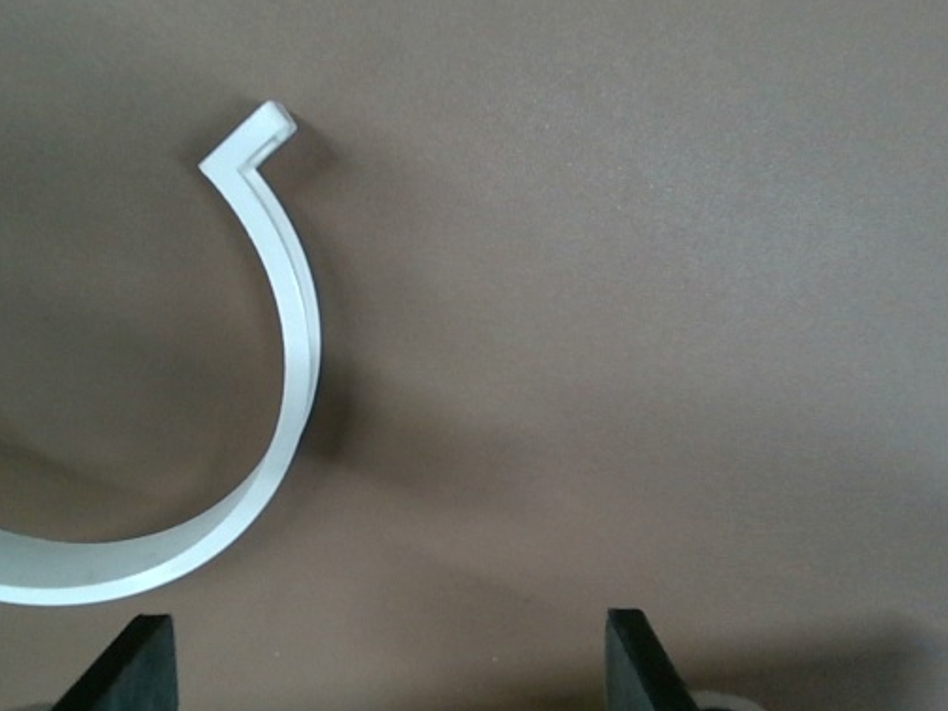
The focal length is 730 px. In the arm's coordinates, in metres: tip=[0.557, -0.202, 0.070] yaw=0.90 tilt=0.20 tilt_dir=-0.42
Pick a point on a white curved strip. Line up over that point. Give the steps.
White curved strip: at (284, 326)
Where the gripper would land: (396, 478)
Gap right in the image ≈ -0.029 m
Gap up in the image ≈ 0.056 m
Image right, in the arm's axes = (cos(yaw), sin(yaw)) = (cos(0.90), sin(0.90)) = (0.622, 0.783)
Image up, in the arm's axes = (-sin(yaw), cos(yaw)) = (-0.783, 0.622)
Move = gap right × image right + gap up × image up = -0.029 × (0.622, 0.783) + 0.056 × (-0.783, 0.622) = (-0.062, 0.012) m
Target = tip + move = (0.557, -0.202) + (-0.062, 0.012) = (0.495, -0.190) m
Distance to move = √((-0.062)² + 0.012²) = 0.063 m
Already lined up (within 0.02 m)? 0.063 ≥ 0.02, so no
